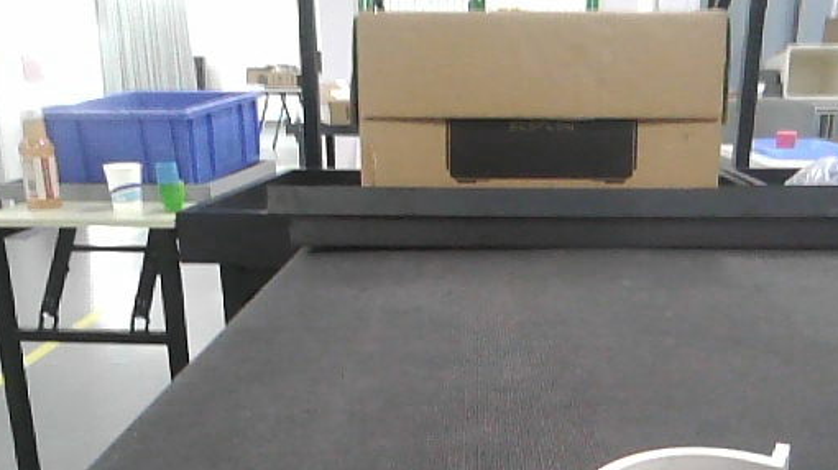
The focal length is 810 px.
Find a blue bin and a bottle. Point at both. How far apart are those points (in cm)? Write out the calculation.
Blue bin: pixel (151, 132), depth ≈ 158.0 cm
Bottle: pixel (36, 160), depth ≈ 148.4 cm
Offset across the image ≈ 18.5 cm
Depth offset = 158.0 - 148.4 = 9.6 cm
Straight-line distance = sqrt(offset across the image^2 + depth offset^2) = sqrt(18.5^2 + 9.6^2) = 20.8 cm
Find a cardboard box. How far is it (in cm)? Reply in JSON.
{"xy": [541, 96], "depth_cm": 101.0}
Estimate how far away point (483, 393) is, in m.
0.600
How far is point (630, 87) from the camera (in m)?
1.007
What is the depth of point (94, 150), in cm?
160.0
